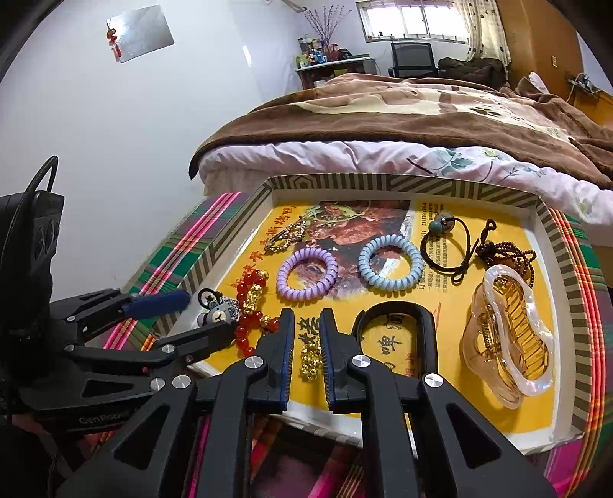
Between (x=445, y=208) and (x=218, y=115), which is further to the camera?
(x=218, y=115)

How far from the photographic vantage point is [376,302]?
0.542ft

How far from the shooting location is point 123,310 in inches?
5.28

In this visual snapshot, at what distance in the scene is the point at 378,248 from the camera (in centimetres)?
19.5

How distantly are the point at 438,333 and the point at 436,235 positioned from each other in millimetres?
96

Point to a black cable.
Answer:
(36, 176)

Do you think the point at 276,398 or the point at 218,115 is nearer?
the point at 276,398

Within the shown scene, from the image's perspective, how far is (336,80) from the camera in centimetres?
130.1

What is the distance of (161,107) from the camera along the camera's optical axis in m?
0.982

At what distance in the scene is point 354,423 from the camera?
0.373 ft

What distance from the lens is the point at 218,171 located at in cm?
68.6

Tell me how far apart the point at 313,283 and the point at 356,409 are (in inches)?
5.17

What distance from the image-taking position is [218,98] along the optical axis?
130.0cm

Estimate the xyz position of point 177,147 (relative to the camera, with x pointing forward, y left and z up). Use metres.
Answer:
(1.167, 0.769, 0.665)

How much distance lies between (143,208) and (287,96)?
95.6 centimetres

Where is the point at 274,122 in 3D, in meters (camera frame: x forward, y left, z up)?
(0.690, 0.101, 0.450)

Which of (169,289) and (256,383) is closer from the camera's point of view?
(256,383)

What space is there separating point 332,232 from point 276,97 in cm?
211.3
